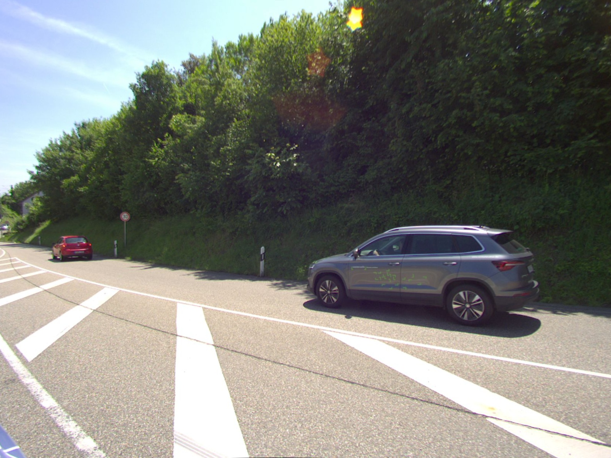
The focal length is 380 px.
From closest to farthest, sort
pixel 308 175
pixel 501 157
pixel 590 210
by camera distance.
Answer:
1. pixel 590 210
2. pixel 501 157
3. pixel 308 175

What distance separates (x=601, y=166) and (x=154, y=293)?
12.5 meters

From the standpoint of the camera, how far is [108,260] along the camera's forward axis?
24.9m

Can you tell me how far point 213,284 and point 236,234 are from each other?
5.74 m

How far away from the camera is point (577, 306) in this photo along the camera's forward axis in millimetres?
5632

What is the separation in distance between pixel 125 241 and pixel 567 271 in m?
28.4

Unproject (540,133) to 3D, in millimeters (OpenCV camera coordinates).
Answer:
(6377, -2544, 10785)

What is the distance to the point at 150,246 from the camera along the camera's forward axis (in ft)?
76.9

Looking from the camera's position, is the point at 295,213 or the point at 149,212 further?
the point at 149,212

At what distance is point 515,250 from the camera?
6.15 metres

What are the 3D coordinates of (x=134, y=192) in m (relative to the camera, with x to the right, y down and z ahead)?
(-12.16, -2.50, 26.32)

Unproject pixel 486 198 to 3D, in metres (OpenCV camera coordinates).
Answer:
(5.23, -0.87, 11.43)

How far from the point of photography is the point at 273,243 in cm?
1558

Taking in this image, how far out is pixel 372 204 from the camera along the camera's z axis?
528 inches

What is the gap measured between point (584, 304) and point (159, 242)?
2126 centimetres

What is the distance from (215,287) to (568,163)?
10.2 meters

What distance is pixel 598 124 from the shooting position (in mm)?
10147

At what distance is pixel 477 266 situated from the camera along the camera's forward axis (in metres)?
6.25

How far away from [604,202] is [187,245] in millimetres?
17022

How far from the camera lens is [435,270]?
6573 mm

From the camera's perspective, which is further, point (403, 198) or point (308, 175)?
point (308, 175)

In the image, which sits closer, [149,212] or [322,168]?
[322,168]

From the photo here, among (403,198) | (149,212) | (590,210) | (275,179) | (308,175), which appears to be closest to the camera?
(590,210)
